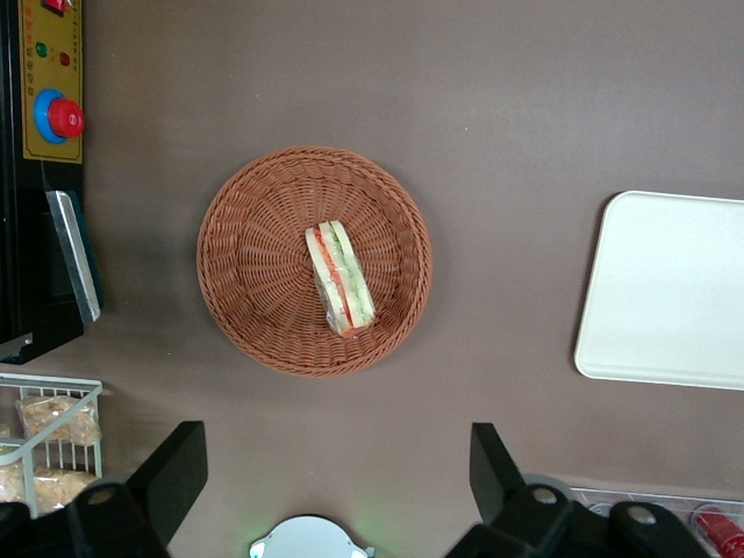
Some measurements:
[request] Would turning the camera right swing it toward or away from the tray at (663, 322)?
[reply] toward
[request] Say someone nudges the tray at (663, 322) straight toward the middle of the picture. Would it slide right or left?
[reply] left
